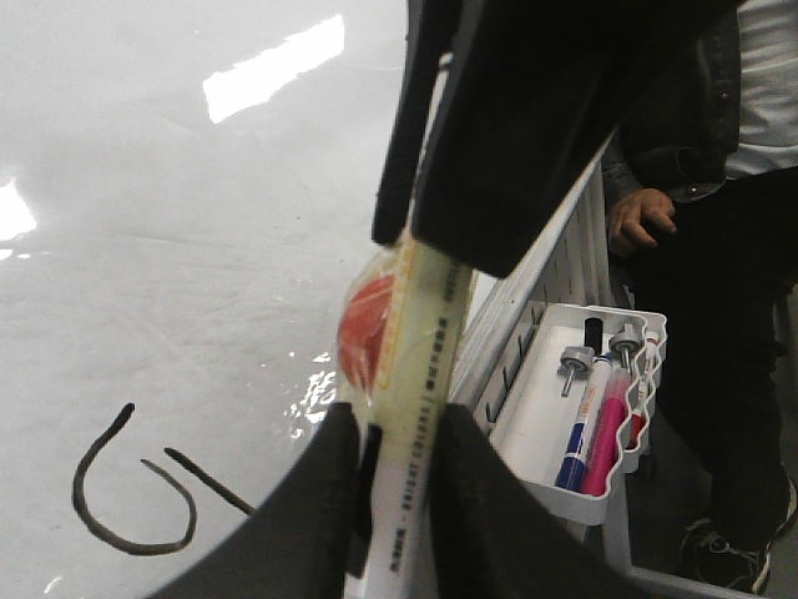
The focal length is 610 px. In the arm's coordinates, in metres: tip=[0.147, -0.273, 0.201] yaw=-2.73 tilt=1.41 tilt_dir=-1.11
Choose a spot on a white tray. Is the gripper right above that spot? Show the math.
White tray: pixel (549, 493)
Going straight down, the gripper lands at: (397, 449)
Error right in the picture ≈ 0.038 m
Error up in the picture ≈ 0.192 m (measured parallel to the ground, though from here the point appears below the landing spot)
Picture right, in the arm's axes = (cos(yaw), sin(yaw)) = (cos(-2.73), sin(-2.73)) = (-0.916, -0.400)
Picture up, in the arm's axes = (-sin(yaw), cos(yaw)) = (0.400, -0.916)
Move = error right * picture right + error up * picture up = 0.038 * (-0.916, -0.400) + 0.192 * (0.400, -0.916) = (0.042, -0.191) m
Goal = tip + move = (0.147, -0.273) + (0.042, -0.191) = (0.189, -0.464) m
Length of the move = sqrt(0.042^2 + (-0.191)^2) = 0.196 m
Lined up (within 0.02 m)? 0.196 >= 0.02, so no
